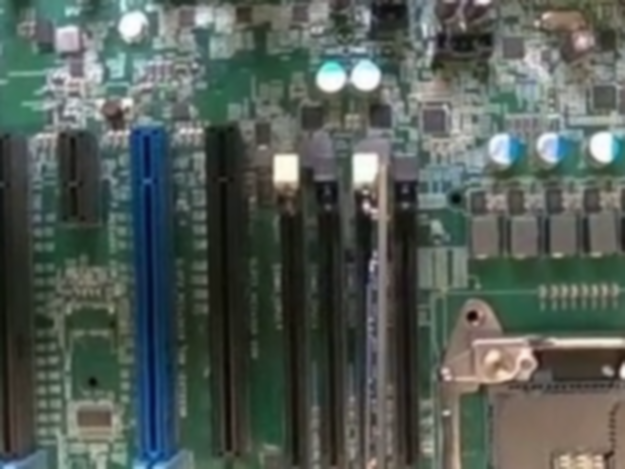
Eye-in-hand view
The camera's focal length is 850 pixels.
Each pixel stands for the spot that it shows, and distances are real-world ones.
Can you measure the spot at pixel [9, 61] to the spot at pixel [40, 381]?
3.6 inches
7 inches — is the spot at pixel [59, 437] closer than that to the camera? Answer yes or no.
no
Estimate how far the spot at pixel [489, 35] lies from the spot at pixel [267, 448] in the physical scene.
5.0 inches
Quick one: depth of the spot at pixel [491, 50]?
8.9 inches
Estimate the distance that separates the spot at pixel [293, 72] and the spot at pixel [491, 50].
2.1 inches
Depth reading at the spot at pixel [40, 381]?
9.5 inches
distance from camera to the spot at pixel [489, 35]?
8.9 inches
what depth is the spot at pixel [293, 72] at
9.4 inches
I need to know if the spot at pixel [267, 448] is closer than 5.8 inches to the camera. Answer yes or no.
no
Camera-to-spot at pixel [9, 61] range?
9.6 inches
